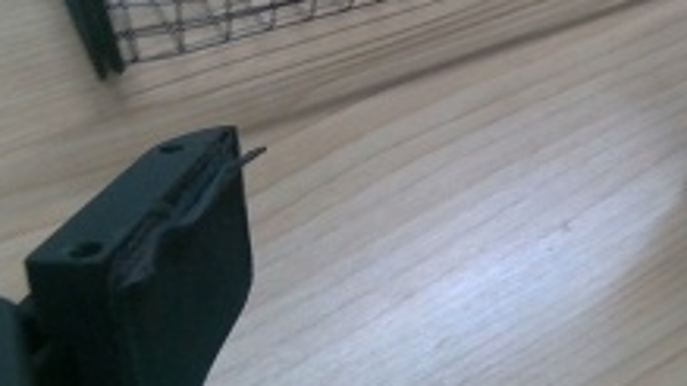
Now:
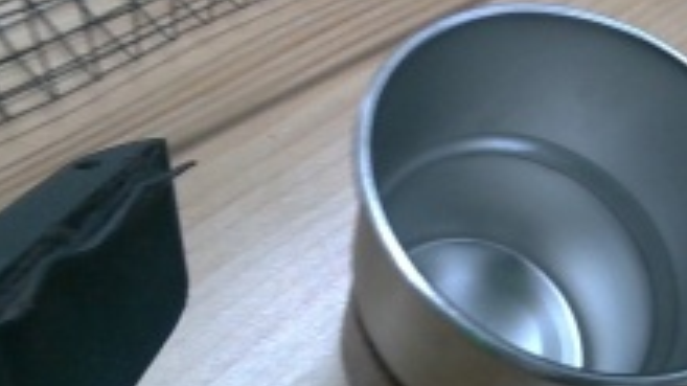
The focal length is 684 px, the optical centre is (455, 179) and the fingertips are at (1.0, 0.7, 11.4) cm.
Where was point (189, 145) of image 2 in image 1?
[545, 34]
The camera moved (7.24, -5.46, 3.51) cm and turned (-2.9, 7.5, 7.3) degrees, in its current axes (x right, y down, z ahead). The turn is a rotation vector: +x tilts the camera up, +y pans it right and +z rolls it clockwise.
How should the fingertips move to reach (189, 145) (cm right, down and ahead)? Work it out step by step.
Same point in image 1: (545, 34)
Lens distortion: small
Corrected for the turn = (545, 34) rotated by (2.9, -7.5, -7.3) degrees = (434, -6)
Disparity in x = 434 − 189 = 245 px
Pixels from centre = 434 − 455 = -21 px
Depth = (focal length × move right − pixels from centre × move ahead) / disparity = (684 × 7.24 − (-21) × 3.51) / 245 = (4952.16 − (-73.71)) / 245 = 5025.87 / 245 = 20.5 cm
Right of the camera = (x − centre x) × depth / focal length = (189 − 455) × 20.5 / 684 = -8.0 cm
Down from the camera = (y − centre y) × depth / focal length = (145 − 179) × 20.5 / 684 = -1.0 cm
From the fingertips = (right, down, depth) − fingertips = (-8.0, -1.0, 20.5) − (1.0, 0.7, 11.4) = (-9.0, -1.7, 9.1) cm
Would the fingertips close on that exact spot? no
